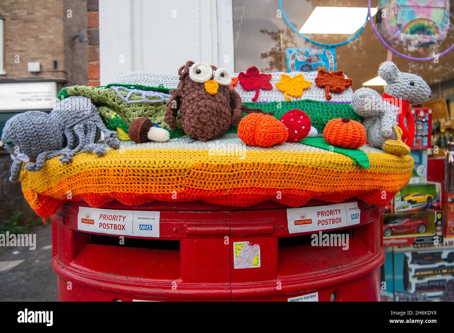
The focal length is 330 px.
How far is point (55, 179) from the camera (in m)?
0.74
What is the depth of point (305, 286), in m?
0.75
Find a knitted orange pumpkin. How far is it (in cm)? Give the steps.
Pixel: (262, 130)
Opposite edges: (238, 127), (287, 134)
Size in pixels = sqrt((287 - 238)^2 + (134 - 127)^2) = 49 px
Actual size: about 11.3 cm
Depth = focal length * actual size / size in pixels = 330 * 11.3 / 49 = 76.1 cm
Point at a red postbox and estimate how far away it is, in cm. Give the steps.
Pixel: (215, 253)
Opposite edges: (54, 251), (383, 255)
Size in pixels = sqrt((383 - 54)^2 + (255 - 251)^2) = 329 px
Actual size: about 75.4 cm
Depth = focal length * actual size / size in pixels = 330 * 75.4 / 329 = 75.6 cm
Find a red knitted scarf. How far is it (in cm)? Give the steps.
Pixel: (402, 116)
Opposite edges: (385, 92), (412, 143)
Size in pixels = sqrt((412 - 385)^2 + (143 - 92)^2) = 58 px
Actual size: about 16.5 cm
Depth = focal length * actual size / size in pixels = 330 * 16.5 / 58 = 93.9 cm
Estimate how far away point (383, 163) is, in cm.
78.0
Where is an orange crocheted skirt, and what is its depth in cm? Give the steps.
Pixel: (216, 174)
Opposite edges: (20, 180), (410, 172)
Size in pixels = sqrt((410 - 20)^2 + (180 - 172)^2) = 390 px
Actual size: about 84.1 cm
Depth = focal length * actual size / size in pixels = 330 * 84.1 / 390 = 71.2 cm
